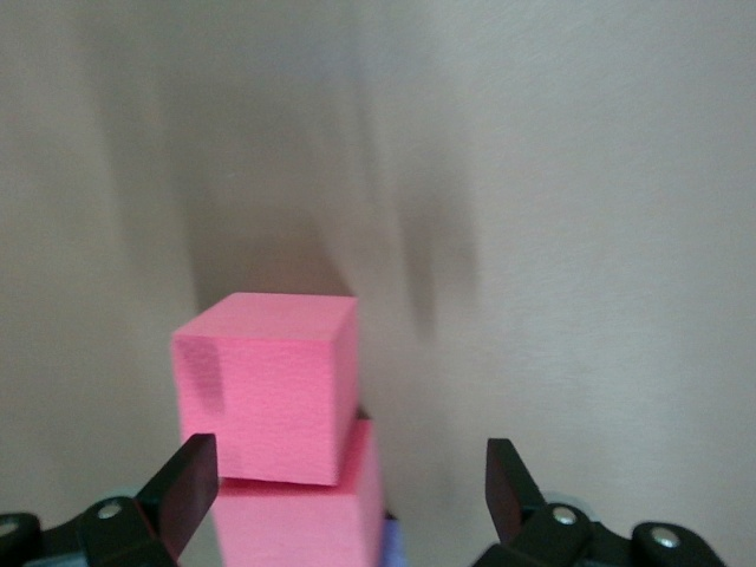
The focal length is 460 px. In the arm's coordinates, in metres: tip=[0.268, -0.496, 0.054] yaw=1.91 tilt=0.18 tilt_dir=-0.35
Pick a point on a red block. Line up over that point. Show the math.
Red block: at (266, 360)
Spot straight below the gripper: (375, 385)
Error right in the picture ≈ -0.029 m
Error up in the picture ≈ 0.037 m
Picture right, in the arm's axes = (cos(yaw), sin(yaw)) = (cos(1.91), sin(1.91)) = (-0.333, 0.943)
Picture up, in the arm's axes = (-sin(yaw), cos(yaw)) = (-0.943, -0.333)
Move = error right * picture right + error up * picture up = -0.029 * (-0.333, 0.943) + 0.037 * (-0.943, -0.333) = (-0.025, -0.040) m
New position = tip + move = (0.268, -0.496) + (-0.025, -0.040) = (0.243, -0.536) m
Distance to move = sqrt((-0.025)^2 + (-0.040)^2) = 0.047 m
Lined up before moving (within 0.02 m)? 0.047 >= 0.02, so no
